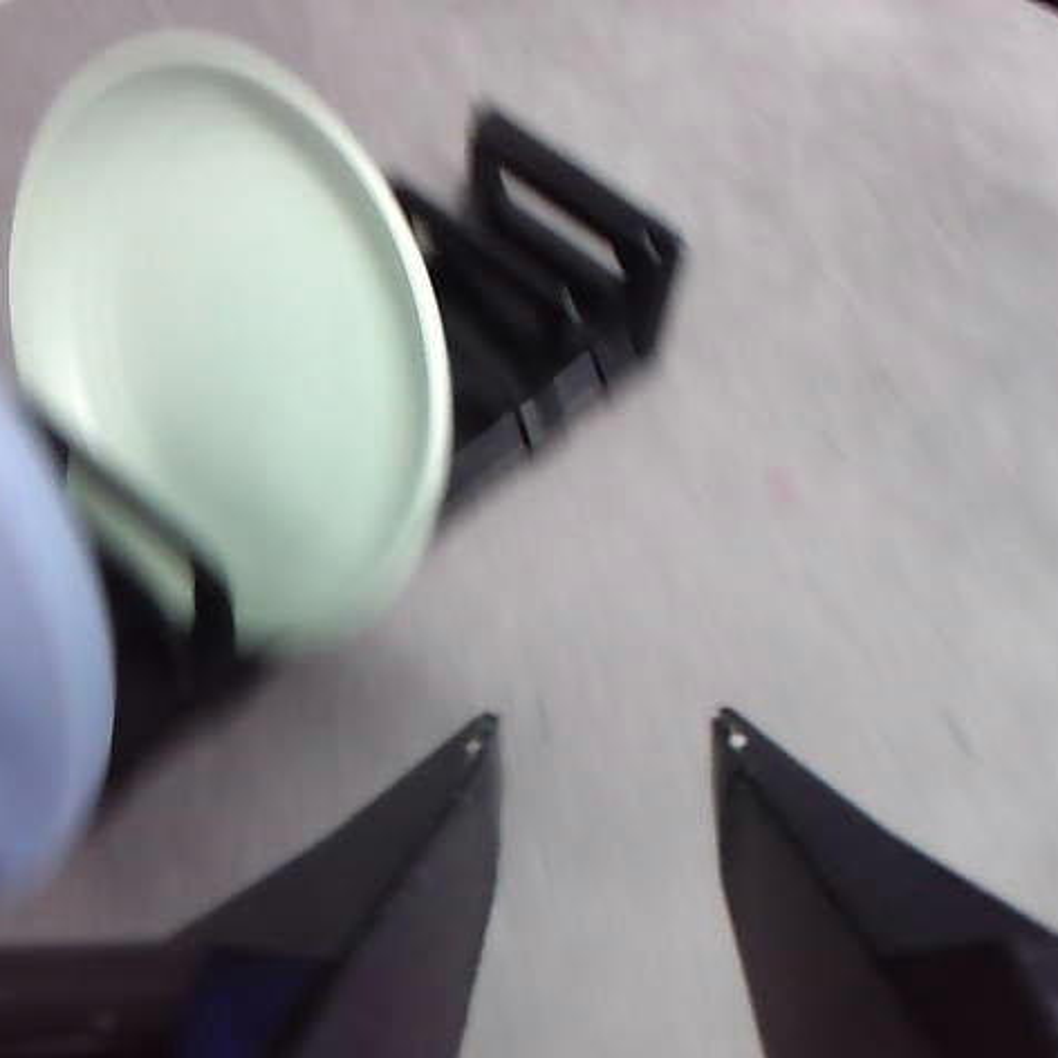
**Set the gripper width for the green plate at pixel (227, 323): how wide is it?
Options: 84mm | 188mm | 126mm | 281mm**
188mm

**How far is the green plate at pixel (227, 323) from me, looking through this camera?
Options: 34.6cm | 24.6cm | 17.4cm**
34.6cm

